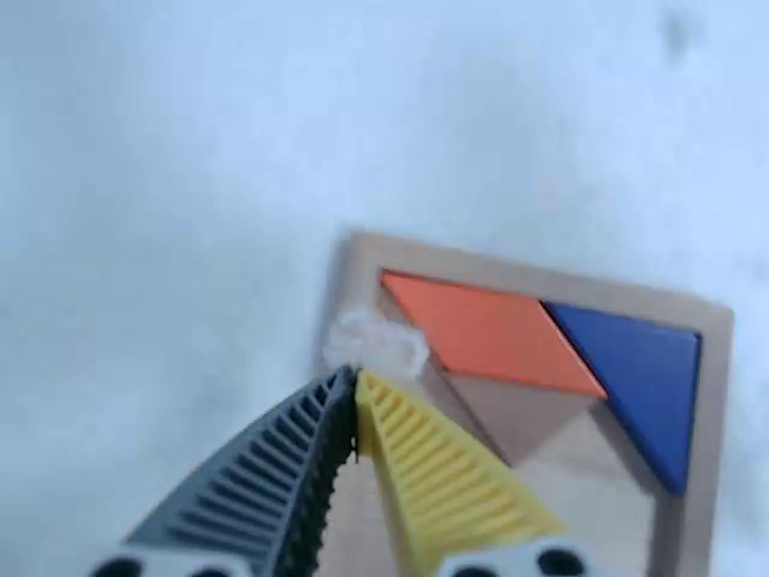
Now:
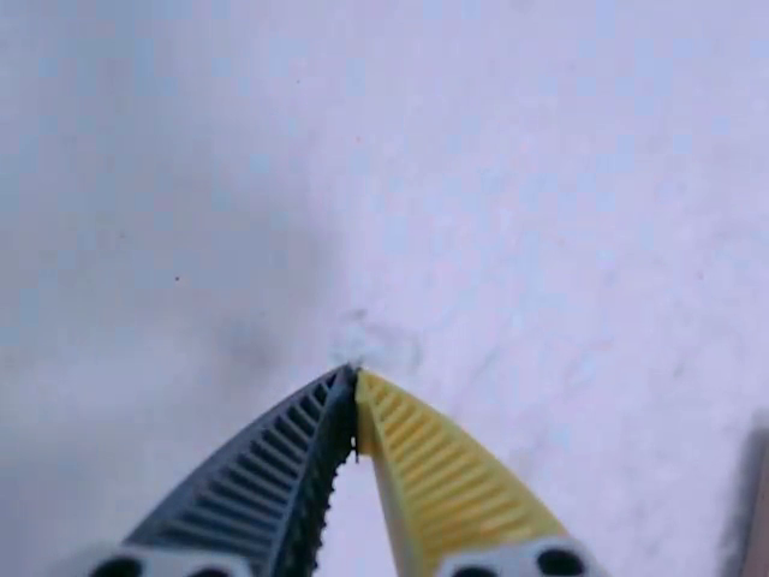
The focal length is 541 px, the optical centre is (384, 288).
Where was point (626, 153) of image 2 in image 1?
[486, 122]
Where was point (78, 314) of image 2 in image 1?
[8, 319]
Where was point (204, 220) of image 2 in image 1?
[115, 222]
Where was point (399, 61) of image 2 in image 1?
[276, 66]
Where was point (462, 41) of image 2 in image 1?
[329, 44]
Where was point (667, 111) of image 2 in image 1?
[516, 82]
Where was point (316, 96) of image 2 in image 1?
[206, 104]
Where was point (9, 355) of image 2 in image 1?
out of view
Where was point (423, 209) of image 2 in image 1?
[312, 190]
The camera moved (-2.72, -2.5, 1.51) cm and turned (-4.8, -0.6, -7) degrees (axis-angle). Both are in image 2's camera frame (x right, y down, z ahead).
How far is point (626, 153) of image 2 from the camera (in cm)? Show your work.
Match in image 1: (486, 122)
Lens distortion: small
Corrected for the turn = (486, 122) rotated by (4.8, 0.6, 7) degrees = (518, 85)
Disparity in x = 518 - 626 = -108 px
Pixels from centre = 518 - 384 = 134 px
Depth = (focal length * move right - pixels from centre * move ahead) / disparity = (541 * (-2.72) - 134 * 1.51) / (-108) = (-1471.52 - 202.34) / (-108) = -1673.86 / (-108) = 15.5 cm
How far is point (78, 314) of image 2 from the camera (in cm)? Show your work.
Match in image 1: (8, 319)
Lens distortion: small
Corrected for the turn = (8, 319) rotated by (4.8, 0.6, 7) degrees = (17, 228)
Disparity in y = 228 - 314 = -86 px
Pixels from centre = 228 - 288 = -60 px
Depth = (focal length * move down - pixels from centre * move ahead) / disparity = (541 * (-2.5) - (-60) * 1.51) / (-86) = (-1352.5 - (-90.6)) / (-86) = -1261.9 / (-86) = 14.7 cm
